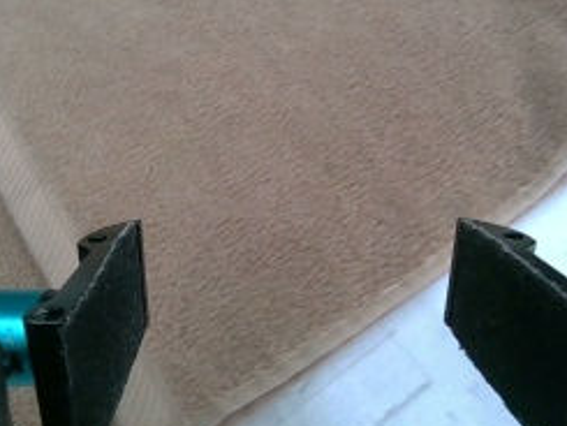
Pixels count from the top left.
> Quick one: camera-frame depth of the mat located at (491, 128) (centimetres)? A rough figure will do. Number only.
23
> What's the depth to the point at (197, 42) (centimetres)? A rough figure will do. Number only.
25
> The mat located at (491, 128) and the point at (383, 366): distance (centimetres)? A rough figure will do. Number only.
12
